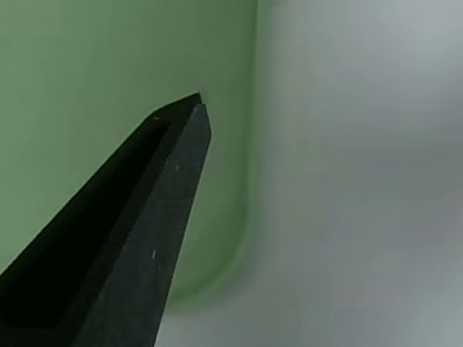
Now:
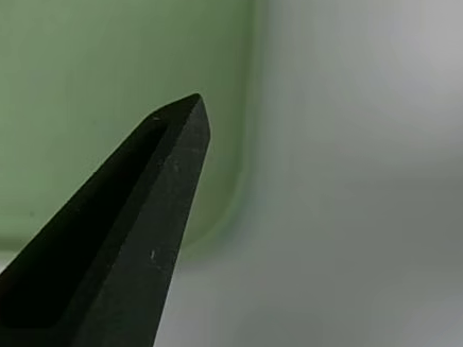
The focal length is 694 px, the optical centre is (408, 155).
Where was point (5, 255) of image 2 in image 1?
hidden
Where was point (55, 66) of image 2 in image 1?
[61, 112]
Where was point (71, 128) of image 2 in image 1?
[80, 174]
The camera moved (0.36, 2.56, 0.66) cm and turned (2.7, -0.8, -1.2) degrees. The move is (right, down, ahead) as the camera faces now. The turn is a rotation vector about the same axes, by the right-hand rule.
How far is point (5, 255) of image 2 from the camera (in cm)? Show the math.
Same point in image 1: hidden, so can't triangulate
Depth by eye: about 23.4 cm
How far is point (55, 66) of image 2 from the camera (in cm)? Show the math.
Same point in image 1: (61, 112)
Lens distortion: small
Corrected for the turn = (61, 112) rotated by (-2.7, 0.8, 1.2) degrees = (74, 138)
Shift in y = 138 - 66 = 72 px
Pixels from centre = 138 - 155 = -17 px
Depth = (focal length * move down - pixels from centre * move ahead) / shift = (694 * 2.56 - (-17) * 0.66) / 72 = (1776.64 - (-11.22)) / 72 = 1787.86 / 72 = 24.8 cm
